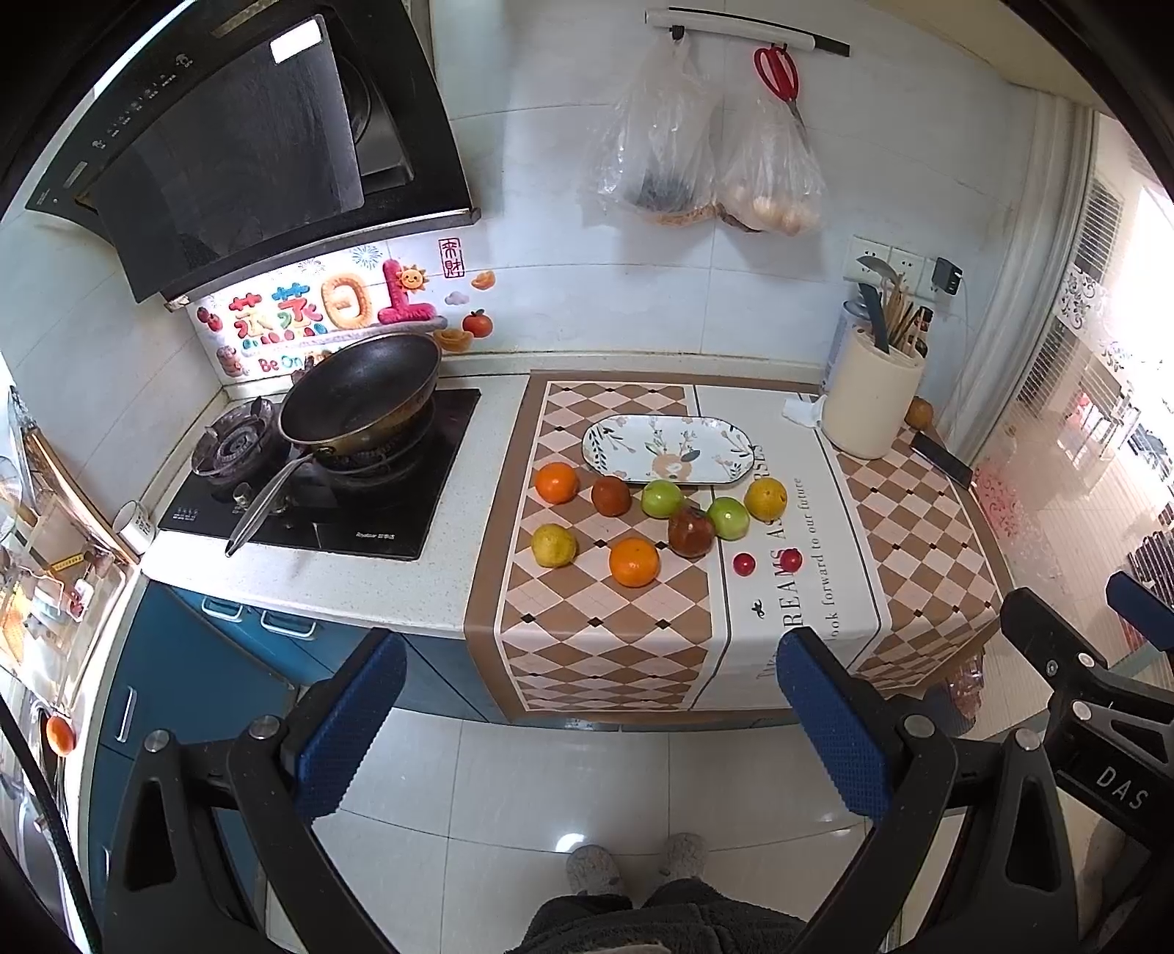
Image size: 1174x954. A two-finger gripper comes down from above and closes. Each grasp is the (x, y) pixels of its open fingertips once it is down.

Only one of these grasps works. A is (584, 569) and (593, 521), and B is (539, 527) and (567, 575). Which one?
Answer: B

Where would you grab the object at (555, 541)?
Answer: [[522, 546], [586, 553]]

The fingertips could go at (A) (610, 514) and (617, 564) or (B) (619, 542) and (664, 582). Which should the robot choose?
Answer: B

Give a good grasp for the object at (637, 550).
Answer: [[602, 565], [665, 570]]

